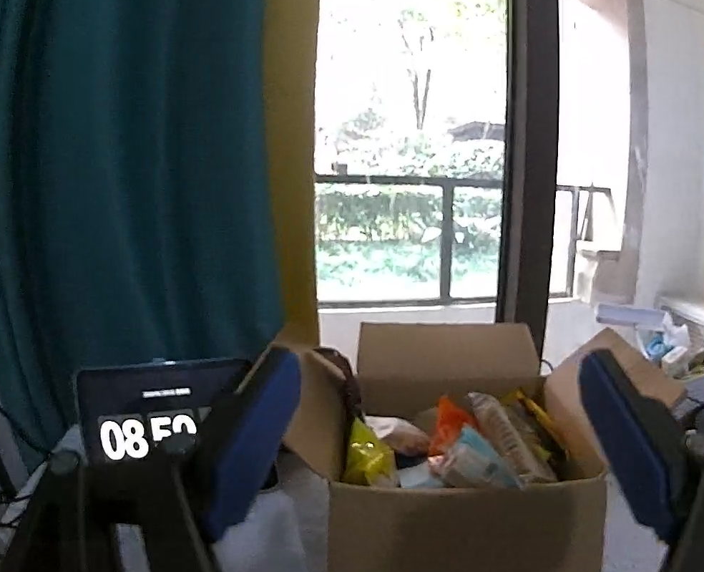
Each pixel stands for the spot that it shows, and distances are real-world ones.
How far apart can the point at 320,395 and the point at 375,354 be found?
158mm

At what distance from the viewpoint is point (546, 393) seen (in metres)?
0.545

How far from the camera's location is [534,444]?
0.430 metres

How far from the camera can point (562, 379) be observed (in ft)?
1.716

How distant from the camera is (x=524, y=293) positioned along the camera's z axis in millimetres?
665

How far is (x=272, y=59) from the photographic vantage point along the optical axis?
41.5cm

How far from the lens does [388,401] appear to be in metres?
0.590

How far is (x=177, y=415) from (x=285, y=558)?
0.211 meters

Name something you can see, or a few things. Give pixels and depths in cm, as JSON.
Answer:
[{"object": "box", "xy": [468, 524], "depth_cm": 34.9}]

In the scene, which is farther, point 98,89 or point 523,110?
point 523,110

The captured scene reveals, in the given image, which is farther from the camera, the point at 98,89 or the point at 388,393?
the point at 388,393

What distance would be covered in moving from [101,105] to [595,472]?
0.671 m

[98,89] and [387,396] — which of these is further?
[387,396]

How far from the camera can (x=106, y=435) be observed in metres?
0.451

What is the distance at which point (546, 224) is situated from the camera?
638mm

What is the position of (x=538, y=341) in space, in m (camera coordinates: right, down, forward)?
(0.312, 0.100, 0.690)

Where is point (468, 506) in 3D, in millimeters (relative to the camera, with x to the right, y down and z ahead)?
(95, 200, 347)

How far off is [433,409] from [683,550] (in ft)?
1.786
